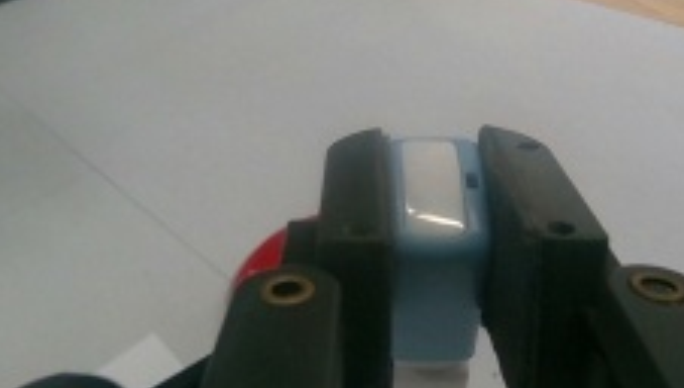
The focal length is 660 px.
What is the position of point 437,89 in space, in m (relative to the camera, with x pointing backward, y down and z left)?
(-0.351, -0.057, -0.052)

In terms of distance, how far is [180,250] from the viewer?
0.906ft

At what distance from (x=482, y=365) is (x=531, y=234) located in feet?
0.517

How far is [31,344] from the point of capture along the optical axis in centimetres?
24.7

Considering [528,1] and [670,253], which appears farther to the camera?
[528,1]

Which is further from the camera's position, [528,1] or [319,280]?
[528,1]

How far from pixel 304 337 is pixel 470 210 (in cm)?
3.5

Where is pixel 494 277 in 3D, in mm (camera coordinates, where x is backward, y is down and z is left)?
(-86, 11, -20)

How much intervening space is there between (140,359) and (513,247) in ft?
0.619

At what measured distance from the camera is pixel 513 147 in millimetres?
93

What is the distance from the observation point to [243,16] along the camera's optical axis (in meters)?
0.440

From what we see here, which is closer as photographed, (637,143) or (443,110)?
(637,143)

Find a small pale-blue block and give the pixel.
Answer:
(431,240)

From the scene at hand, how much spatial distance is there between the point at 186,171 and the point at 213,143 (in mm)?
23

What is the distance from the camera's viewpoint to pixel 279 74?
1.238ft

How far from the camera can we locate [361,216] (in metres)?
0.078

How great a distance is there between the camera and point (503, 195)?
82 millimetres

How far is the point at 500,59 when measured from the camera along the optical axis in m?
0.368
